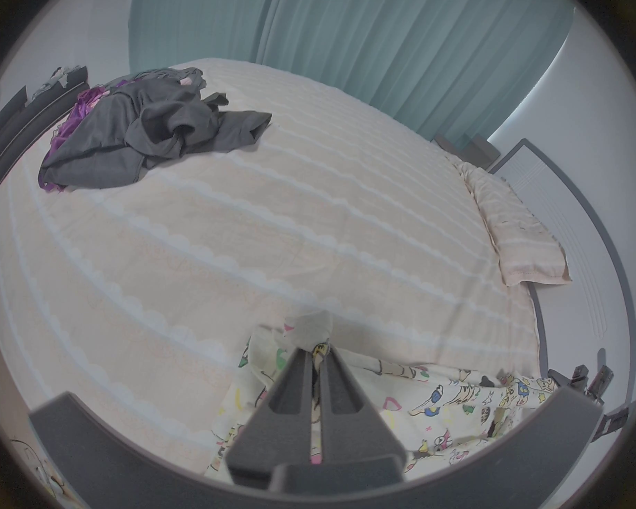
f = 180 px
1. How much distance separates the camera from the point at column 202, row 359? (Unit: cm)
11.9 cm
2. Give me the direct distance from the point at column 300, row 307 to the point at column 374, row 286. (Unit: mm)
95 mm
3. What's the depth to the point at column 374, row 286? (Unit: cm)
20.9 cm
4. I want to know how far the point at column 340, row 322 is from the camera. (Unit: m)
0.175 m
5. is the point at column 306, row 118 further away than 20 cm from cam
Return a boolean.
true
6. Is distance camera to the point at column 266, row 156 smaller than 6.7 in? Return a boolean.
false
